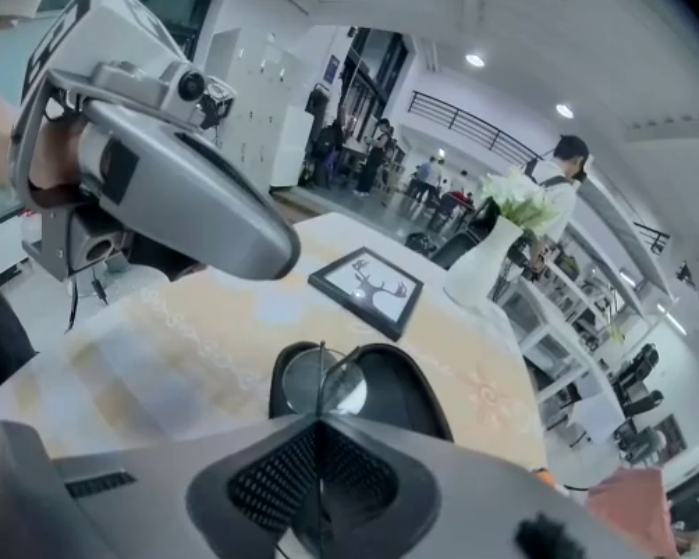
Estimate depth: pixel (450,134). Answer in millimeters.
About 3784 millimetres.
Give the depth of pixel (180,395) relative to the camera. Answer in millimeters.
About 114 millimetres.
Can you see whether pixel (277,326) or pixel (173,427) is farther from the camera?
Pixel (277,326).
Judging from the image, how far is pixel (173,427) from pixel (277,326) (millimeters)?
About 137 millimetres.
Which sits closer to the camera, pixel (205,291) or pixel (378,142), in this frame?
Pixel (205,291).
